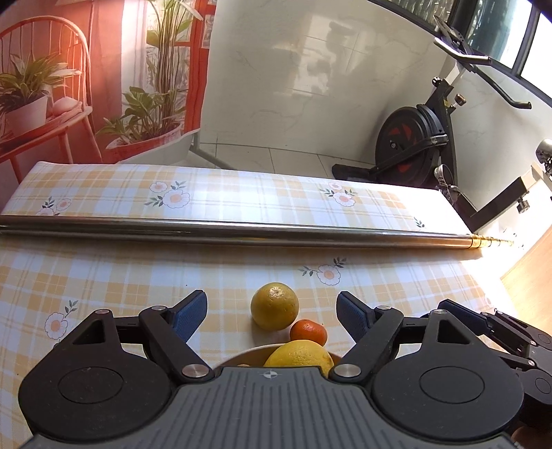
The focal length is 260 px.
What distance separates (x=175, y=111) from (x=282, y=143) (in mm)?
695

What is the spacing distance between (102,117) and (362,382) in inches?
36.47

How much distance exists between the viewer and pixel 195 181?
37.9 cm

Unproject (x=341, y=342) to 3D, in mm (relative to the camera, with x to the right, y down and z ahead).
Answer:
(75, 116, 251)

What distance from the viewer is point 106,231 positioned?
25.8cm

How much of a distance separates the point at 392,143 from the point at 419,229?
97.7 cm

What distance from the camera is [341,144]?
1.468 metres

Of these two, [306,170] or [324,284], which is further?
[306,170]

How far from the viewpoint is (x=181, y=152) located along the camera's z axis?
1093 millimetres

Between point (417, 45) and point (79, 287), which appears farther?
point (417, 45)

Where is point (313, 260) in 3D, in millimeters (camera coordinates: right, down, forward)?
(53, 34, 320)

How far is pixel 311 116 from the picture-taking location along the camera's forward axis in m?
1.314

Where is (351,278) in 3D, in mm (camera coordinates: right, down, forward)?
(102, 57, 312)

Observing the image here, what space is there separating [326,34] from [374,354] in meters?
1.365

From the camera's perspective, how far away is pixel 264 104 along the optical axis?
1222mm

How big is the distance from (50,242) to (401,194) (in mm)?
617

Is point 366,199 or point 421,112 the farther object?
point 421,112

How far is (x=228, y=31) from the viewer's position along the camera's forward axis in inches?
35.16

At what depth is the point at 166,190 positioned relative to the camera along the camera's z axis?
0.352 metres

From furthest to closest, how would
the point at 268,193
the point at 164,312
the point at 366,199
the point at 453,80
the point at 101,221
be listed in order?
the point at 453,80 > the point at 366,199 > the point at 268,193 > the point at 101,221 > the point at 164,312

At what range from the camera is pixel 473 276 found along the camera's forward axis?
0.360 m

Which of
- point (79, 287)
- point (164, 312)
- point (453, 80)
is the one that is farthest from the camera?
point (453, 80)

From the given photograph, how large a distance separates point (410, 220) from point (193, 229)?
1.220 feet
